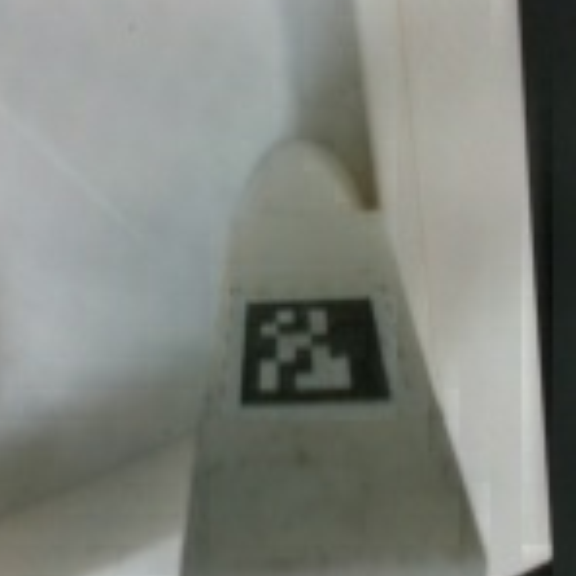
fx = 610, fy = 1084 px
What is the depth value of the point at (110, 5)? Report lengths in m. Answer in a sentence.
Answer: From where the picture was taken, the point at (110, 5) is about 0.140 meters away.
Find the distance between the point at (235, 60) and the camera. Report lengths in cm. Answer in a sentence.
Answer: Measured from the camera, the point at (235, 60) is 14.3 centimeters away.
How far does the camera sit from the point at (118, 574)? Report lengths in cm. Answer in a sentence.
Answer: The z-distance from the camera to the point at (118, 574) is 14.5 centimeters.
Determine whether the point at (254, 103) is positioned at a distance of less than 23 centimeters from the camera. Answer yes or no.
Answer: yes
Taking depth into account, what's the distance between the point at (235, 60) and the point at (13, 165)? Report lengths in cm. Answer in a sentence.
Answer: The actual distance between the point at (235, 60) and the point at (13, 165) is close to 5.5 centimeters.
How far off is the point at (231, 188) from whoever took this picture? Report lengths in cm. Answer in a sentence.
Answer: The depth of the point at (231, 188) is 15.0 centimeters.
